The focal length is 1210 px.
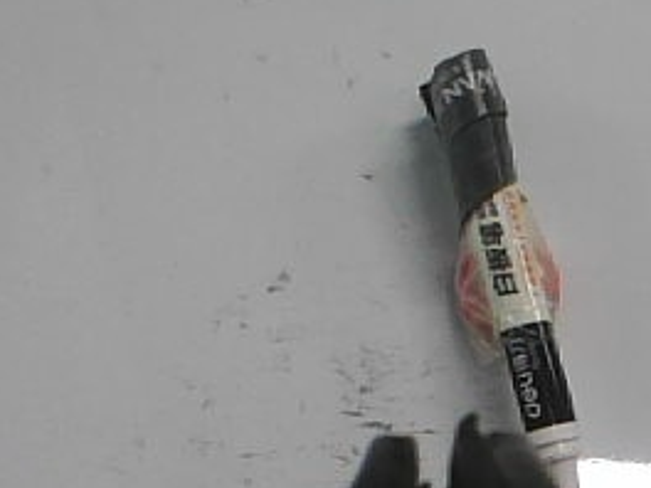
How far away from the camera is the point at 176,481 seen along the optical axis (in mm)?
343

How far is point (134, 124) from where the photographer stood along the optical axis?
1.213 feet

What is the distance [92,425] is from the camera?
0.349m

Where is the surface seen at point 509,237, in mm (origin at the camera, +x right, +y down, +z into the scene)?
(50, -2, 326)

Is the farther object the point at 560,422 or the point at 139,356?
the point at 139,356

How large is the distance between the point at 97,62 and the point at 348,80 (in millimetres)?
76

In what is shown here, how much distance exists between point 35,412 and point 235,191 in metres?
0.084

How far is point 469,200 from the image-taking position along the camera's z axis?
1.090 feet

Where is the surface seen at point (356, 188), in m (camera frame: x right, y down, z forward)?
(0.009, -0.017, 0.360)

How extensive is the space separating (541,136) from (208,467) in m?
0.136

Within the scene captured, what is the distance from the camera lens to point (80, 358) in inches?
13.94

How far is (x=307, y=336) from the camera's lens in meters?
0.350

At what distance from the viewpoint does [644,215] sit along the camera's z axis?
0.350m

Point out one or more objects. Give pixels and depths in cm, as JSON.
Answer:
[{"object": "black marker", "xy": [504, 264], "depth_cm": 32.4}]

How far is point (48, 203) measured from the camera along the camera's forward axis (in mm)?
366

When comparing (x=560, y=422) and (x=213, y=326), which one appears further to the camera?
(x=213, y=326)

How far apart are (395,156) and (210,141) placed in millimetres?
55
